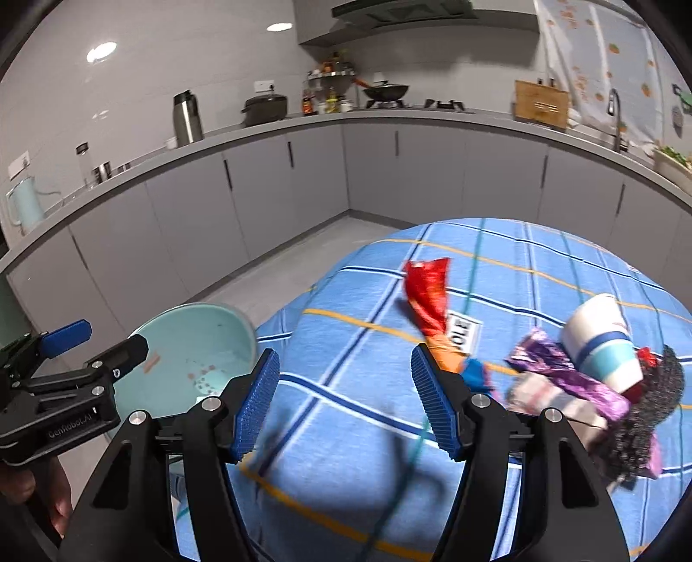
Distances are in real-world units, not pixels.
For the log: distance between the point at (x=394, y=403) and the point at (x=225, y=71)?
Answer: 202.0 cm
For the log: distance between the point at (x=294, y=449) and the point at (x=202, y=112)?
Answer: 187.4 cm
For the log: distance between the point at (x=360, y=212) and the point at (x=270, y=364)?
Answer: 181.9 cm
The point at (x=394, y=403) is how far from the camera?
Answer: 17.2 cm
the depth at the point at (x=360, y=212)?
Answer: 183.3 cm
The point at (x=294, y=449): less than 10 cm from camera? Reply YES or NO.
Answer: NO
